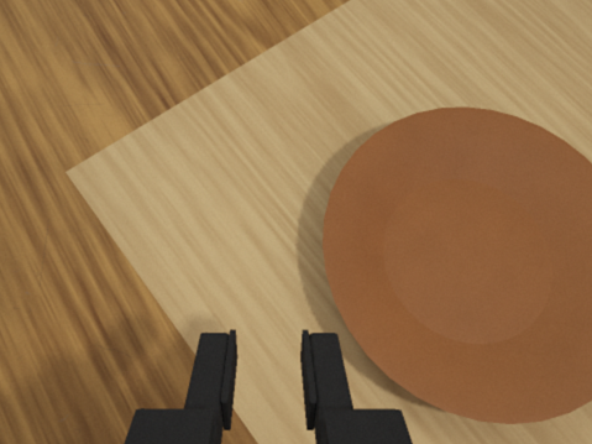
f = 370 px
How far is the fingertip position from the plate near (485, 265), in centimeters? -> Around 14.7 centimeters, I'd say.
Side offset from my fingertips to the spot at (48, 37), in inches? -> Roughly 5.6 inches left.
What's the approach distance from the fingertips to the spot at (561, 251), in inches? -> Estimated 3.4 inches.
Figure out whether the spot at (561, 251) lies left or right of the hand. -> Right.
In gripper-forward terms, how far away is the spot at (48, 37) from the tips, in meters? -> Approximately 0.191 meters.
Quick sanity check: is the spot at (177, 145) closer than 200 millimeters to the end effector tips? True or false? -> true
